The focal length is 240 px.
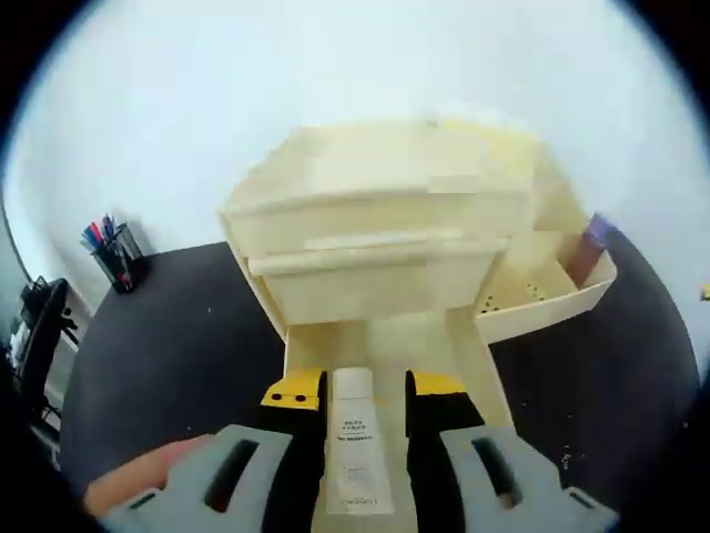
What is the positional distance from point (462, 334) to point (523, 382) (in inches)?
3.22

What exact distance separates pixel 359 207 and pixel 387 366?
0.134 m

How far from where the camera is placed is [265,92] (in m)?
0.201

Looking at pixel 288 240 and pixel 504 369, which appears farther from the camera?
pixel 504 369

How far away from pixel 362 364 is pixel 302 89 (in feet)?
0.941

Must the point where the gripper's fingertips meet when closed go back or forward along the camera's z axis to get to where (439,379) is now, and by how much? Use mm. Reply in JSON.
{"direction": "back", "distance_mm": 36}

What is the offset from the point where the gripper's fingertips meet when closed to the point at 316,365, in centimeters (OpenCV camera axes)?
(-2.7, 1.7, 2.5)

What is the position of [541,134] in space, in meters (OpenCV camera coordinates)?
(0.279, -0.202, 0.235)

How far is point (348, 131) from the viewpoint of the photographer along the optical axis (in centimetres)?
20.0

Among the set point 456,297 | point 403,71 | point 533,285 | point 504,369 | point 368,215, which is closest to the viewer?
point 368,215

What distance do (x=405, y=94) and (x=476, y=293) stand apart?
23.2 centimetres

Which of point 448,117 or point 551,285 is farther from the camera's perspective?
point 551,285

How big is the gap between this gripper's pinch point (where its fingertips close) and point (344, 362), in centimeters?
4.9

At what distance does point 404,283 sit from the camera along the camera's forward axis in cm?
11.9

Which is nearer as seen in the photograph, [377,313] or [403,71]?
[377,313]

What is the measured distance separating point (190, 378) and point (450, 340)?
0.242 meters

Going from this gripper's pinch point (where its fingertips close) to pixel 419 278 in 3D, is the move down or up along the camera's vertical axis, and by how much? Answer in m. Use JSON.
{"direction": "up", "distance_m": 0.045}

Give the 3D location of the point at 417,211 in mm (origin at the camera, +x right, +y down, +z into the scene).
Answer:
(23, -22, 89)

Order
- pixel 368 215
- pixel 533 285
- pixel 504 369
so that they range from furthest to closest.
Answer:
1. pixel 533 285
2. pixel 504 369
3. pixel 368 215

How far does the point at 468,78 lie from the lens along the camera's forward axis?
19.5cm

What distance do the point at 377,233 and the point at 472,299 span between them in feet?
0.270

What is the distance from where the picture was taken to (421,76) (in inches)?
7.82

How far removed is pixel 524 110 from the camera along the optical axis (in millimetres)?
214

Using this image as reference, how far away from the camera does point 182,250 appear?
0.330m

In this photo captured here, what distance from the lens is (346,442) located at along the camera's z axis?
119 mm

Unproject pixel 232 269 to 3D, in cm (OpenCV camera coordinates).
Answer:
(-17.0, 0.4, 28.1)

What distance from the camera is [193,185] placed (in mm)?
266
